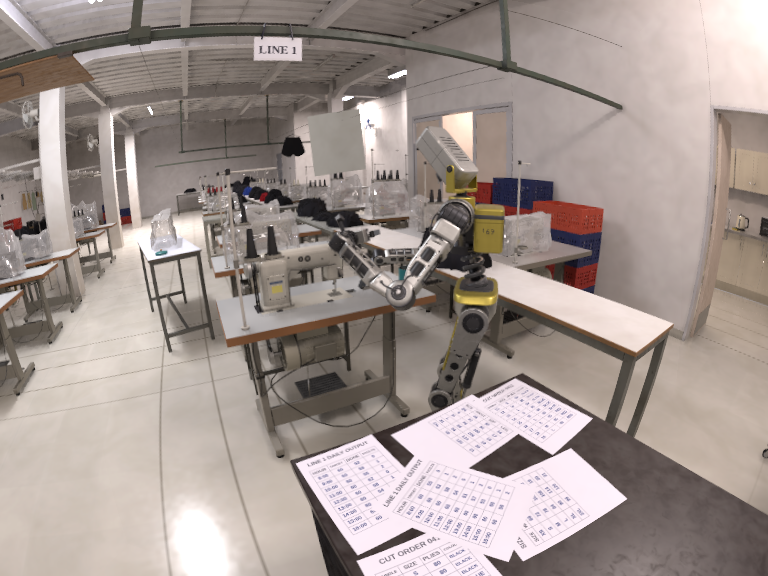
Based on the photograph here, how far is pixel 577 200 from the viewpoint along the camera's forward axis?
11.943ft

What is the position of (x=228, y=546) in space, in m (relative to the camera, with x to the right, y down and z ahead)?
(-0.651, 1.083, 1.237)

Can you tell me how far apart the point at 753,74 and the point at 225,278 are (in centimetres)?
630.8

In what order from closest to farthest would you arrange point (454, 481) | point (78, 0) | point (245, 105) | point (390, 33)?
point (454, 481) → point (78, 0) → point (390, 33) → point (245, 105)

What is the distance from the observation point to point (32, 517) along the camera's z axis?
3.488 feet

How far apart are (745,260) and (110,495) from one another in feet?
22.663

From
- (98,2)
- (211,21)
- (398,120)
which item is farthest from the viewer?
(398,120)

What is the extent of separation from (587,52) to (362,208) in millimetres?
3898

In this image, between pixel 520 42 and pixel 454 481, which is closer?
pixel 454 481

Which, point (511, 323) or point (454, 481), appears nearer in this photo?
point (454, 481)

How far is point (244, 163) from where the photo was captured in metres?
15.111

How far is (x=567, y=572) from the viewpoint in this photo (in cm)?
49.1

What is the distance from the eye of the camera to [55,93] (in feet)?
10.918

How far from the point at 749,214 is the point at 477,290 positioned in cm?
568.7

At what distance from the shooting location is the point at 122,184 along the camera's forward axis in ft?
41.729

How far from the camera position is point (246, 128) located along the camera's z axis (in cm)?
1468.5

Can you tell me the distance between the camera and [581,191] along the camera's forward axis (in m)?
3.569

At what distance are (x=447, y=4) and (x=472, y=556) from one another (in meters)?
5.798

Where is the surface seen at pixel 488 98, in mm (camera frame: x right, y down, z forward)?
(1375, -2493, 4431)

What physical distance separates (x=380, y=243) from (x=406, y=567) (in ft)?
8.885

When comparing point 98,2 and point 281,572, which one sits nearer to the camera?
point 281,572

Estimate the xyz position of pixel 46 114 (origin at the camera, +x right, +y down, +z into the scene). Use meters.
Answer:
(-4.658, -2.395, 3.352)

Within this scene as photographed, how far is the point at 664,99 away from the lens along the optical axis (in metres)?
2.465
